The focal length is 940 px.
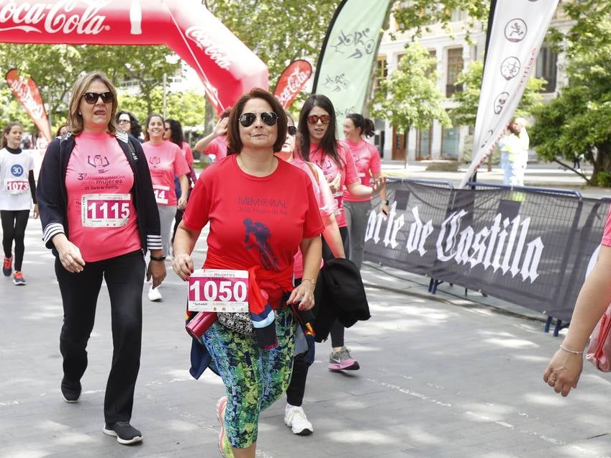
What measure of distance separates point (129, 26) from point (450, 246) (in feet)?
25.3

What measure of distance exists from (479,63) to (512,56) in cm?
3933

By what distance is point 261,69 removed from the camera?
1544cm

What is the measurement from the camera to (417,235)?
1112 cm

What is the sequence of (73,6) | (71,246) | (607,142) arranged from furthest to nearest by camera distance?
(607,142) > (73,6) > (71,246)

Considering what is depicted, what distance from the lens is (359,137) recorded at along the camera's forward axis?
26.1 ft

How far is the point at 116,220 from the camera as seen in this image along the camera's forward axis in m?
5.32

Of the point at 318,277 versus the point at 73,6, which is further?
the point at 73,6

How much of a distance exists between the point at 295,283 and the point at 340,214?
1.97 m

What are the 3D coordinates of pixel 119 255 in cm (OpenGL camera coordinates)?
(-106, -15, -531)

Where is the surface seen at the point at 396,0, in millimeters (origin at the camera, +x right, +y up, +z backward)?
(3048, 7662, -31979)

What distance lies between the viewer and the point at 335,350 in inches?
273

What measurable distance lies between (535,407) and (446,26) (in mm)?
26663

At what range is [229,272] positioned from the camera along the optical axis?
4.03 m

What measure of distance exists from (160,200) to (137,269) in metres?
4.90

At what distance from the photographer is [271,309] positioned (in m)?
4.12

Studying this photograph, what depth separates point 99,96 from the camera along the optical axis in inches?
210

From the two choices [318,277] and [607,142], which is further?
[607,142]

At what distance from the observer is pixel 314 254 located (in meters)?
4.37

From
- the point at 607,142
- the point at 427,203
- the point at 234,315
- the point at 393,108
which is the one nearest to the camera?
the point at 234,315

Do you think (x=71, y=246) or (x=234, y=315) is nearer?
(x=234, y=315)

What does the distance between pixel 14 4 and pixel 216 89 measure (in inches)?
139

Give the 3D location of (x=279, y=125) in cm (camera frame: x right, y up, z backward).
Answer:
(-12, 46, -421)
